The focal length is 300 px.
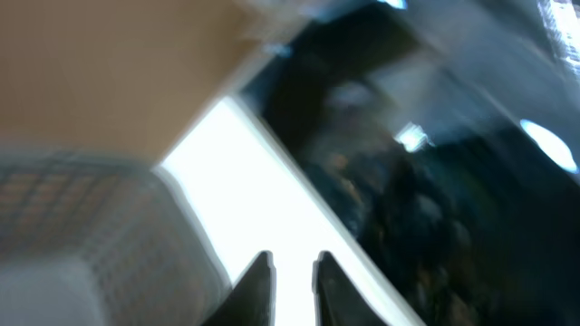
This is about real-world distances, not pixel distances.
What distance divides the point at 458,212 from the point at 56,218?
744 millimetres

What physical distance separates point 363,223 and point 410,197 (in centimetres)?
12.0

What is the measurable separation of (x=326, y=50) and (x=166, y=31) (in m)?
0.367

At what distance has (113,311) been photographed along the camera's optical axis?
0.521 meters

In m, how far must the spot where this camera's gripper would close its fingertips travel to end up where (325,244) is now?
0.628

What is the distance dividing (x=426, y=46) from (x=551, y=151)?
32.5cm

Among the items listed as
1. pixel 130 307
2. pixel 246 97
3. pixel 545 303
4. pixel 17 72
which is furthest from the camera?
pixel 246 97

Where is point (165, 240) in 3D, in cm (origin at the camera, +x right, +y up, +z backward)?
(-20.6, -12.5, -47.5)

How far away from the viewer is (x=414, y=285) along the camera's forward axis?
65.7cm

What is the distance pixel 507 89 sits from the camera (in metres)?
0.594

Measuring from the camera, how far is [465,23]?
61.8 centimetres

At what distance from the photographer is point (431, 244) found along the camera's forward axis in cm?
64.5

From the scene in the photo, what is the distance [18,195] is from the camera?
1.239 ft

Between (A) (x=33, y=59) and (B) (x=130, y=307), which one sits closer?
(A) (x=33, y=59)

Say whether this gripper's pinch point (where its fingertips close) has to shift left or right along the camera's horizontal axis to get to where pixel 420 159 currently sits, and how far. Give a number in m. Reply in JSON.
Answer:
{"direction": "right", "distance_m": 0.287}

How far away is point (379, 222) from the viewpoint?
68.3 centimetres

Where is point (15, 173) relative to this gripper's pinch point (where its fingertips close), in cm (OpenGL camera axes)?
(-34.1, 2.2, -26.5)

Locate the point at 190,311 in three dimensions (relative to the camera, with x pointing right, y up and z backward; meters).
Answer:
(-0.156, -0.227, -0.450)

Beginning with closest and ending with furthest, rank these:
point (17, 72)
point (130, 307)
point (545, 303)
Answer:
point (17, 72), point (130, 307), point (545, 303)

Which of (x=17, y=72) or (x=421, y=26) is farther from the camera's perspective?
(x=421, y=26)

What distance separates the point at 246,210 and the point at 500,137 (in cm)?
59.8

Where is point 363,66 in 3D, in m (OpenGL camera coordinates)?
(0.168, 0.229, -0.691)

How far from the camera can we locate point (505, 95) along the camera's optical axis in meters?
0.595

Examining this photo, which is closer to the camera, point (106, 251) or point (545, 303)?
point (106, 251)

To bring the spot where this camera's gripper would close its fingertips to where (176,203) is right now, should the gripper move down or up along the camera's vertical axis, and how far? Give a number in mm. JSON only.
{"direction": "down", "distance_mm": 31}

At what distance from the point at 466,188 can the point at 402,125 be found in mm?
189

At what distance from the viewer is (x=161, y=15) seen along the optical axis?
514 millimetres
